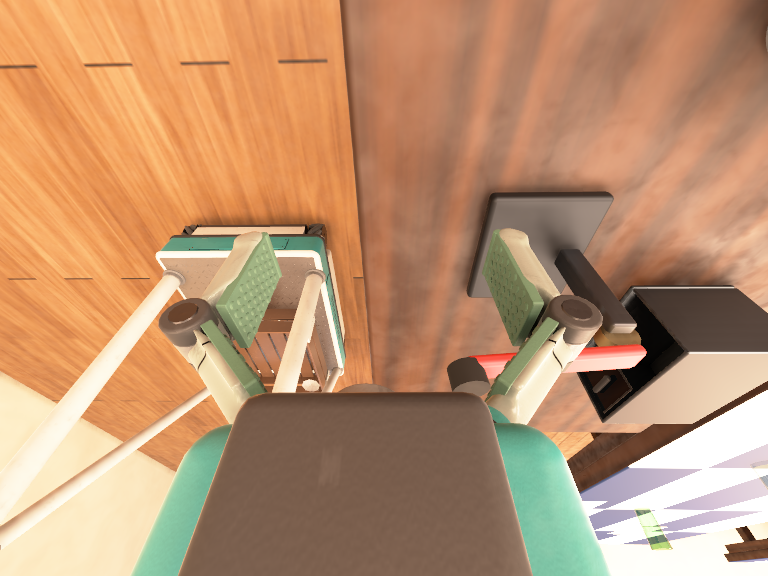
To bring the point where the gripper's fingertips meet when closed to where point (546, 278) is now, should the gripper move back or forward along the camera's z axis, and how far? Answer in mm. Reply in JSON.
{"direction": "back", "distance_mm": 32}

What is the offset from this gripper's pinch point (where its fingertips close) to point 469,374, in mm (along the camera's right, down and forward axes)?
(58, 74, 61)

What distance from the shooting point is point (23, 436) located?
7.105 ft

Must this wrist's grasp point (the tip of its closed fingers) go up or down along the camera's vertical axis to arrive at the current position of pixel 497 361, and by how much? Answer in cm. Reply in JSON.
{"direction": "down", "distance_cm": 6.8}

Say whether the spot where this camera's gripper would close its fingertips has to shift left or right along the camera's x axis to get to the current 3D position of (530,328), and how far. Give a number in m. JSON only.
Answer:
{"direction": "right", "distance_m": 0.053}

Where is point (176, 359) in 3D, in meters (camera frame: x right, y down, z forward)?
(-1.342, 0.463, 1.909)

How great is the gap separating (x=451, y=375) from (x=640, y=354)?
0.135 m

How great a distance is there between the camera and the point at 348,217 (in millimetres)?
1176

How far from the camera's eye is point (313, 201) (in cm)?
113.0

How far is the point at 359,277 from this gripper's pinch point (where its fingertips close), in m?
1.267

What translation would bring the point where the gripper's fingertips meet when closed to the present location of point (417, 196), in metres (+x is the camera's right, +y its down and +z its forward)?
(0.033, -0.070, 0.143)

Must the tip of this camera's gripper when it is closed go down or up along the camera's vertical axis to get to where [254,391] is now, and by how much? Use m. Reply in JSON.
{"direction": "down", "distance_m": 0.044}

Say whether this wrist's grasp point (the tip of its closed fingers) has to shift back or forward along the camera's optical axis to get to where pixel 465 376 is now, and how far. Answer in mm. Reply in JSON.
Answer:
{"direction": "forward", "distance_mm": 60}

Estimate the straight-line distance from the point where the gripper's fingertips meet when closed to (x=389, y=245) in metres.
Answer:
0.185

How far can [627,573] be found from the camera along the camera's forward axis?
322.0 cm

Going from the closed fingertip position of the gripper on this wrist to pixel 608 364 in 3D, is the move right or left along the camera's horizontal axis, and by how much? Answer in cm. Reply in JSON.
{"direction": "right", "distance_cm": 16.4}

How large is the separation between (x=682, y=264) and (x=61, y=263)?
209.4cm

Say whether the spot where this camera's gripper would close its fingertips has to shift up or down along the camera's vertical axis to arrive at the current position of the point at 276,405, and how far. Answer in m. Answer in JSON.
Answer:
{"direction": "down", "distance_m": 0.031}

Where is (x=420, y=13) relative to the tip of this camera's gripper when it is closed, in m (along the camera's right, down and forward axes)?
(0.025, -0.161, 0.056)
